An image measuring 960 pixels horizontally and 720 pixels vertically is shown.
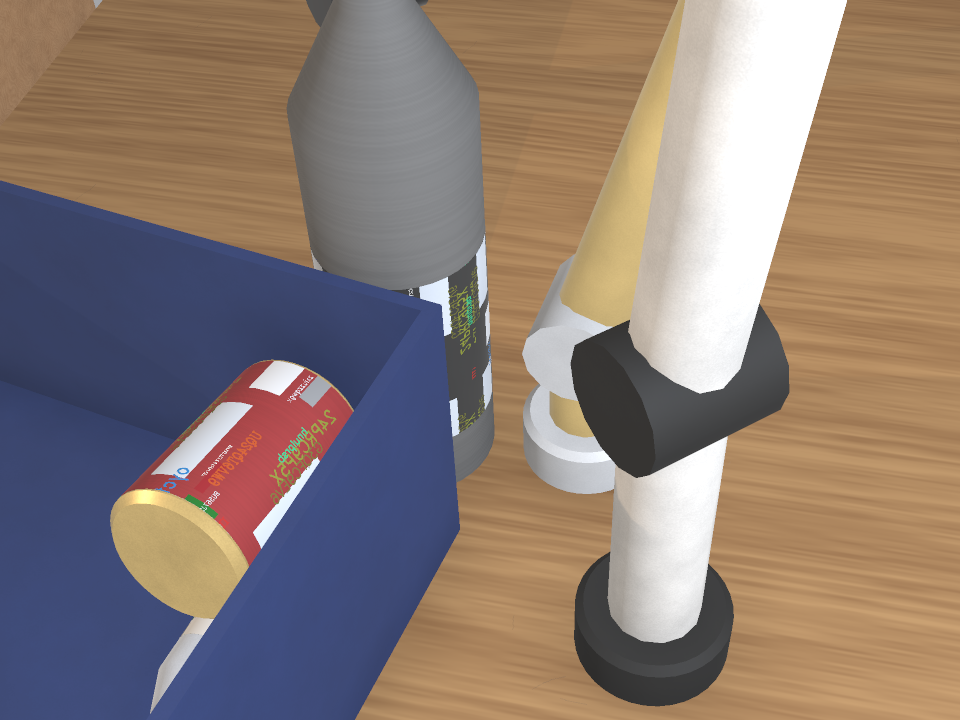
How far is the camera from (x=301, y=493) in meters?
0.512

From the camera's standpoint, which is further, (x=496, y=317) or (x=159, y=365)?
(x=496, y=317)

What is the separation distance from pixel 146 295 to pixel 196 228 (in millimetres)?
237

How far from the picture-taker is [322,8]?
0.895m

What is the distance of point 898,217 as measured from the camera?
87.3 cm

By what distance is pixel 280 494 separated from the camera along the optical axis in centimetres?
57.2

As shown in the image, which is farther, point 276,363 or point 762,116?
point 276,363

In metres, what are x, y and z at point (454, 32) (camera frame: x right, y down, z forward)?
(-0.021, -0.268, 1.054)

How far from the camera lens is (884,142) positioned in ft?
3.055

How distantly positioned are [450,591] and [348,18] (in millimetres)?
301

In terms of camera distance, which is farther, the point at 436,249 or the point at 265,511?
the point at 436,249

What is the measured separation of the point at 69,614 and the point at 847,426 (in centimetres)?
44.4

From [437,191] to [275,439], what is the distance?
134 mm

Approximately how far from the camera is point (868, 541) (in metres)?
0.691

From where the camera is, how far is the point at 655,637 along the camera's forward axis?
0.610m

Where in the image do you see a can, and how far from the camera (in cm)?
(226,485), 55.7 cm

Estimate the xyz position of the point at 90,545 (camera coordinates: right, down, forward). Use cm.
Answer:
(-21.3, 10.1, 70.5)

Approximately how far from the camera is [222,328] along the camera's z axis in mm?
657
